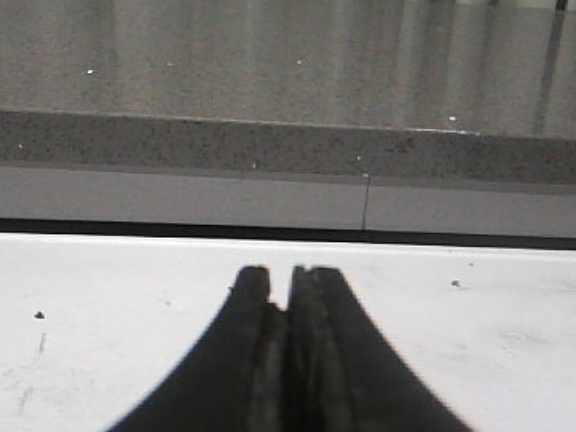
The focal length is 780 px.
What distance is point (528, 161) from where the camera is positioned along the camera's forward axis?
58.9 cm

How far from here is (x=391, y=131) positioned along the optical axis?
1.883ft

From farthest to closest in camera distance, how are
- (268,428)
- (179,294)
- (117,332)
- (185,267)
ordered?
1. (185,267)
2. (179,294)
3. (117,332)
4. (268,428)

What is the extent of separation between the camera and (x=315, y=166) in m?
0.58

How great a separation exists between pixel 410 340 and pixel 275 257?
0.430 feet

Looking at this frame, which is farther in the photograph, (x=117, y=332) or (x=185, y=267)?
(x=185, y=267)

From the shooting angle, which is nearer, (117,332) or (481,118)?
(117,332)

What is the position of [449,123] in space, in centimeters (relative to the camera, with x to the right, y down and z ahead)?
(12.4, -7.1, 59.5)

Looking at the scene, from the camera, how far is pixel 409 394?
85 mm

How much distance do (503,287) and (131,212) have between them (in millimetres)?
281

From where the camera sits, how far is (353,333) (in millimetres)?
100

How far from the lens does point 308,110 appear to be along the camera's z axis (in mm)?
599

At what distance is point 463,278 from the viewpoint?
575 millimetres

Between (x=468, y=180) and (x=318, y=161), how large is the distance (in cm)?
11.8

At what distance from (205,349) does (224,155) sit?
1.593 ft

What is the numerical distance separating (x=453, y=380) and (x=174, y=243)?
0.23 meters

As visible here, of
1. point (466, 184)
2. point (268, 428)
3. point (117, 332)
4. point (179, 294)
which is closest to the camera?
point (268, 428)

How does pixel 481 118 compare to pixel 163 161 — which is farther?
pixel 481 118

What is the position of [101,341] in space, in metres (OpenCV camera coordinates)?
(-0.110, 0.074, 0.473)

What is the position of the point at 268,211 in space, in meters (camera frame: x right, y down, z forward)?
(-0.015, -0.004, 0.609)

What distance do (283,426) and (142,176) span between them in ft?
1.69

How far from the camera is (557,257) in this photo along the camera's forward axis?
24.18 inches

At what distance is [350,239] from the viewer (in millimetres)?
618
